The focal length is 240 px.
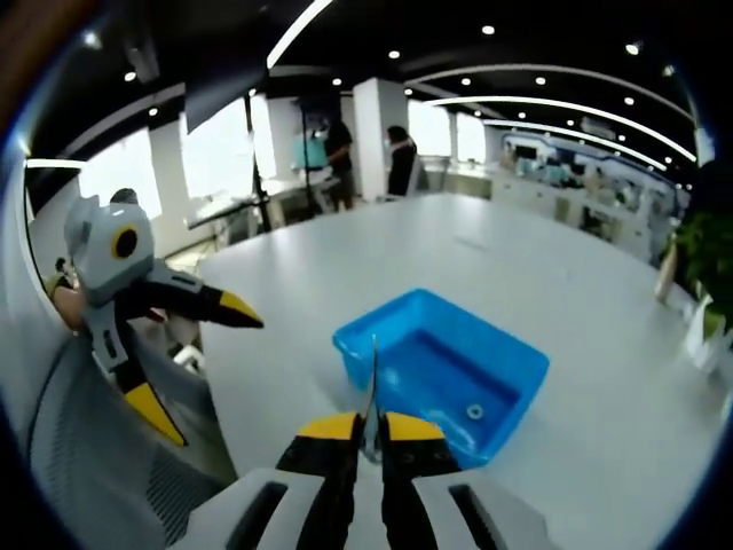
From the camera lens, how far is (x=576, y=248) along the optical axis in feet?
1.706

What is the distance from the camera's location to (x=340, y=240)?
585mm

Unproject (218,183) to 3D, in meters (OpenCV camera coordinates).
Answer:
(-2.387, -1.726, 2.998)

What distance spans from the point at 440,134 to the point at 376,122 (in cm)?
152.1

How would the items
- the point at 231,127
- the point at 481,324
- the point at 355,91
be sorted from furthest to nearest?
the point at 355,91, the point at 231,127, the point at 481,324

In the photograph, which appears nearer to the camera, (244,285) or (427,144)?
(244,285)

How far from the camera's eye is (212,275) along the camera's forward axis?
47.6 centimetres

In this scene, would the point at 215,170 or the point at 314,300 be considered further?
the point at 215,170

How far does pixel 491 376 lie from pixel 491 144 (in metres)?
5.768

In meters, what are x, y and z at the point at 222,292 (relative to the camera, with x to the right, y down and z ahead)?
(-0.132, -0.001, 0.190)

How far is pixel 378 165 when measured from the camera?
347.9 centimetres

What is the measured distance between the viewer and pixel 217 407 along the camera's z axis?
0.201m

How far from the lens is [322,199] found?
2.218m

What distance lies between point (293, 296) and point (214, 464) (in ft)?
0.915

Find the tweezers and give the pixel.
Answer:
[372,390]

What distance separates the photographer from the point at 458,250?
1.646ft

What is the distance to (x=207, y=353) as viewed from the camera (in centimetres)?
26.9

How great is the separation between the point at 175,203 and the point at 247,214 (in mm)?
2159
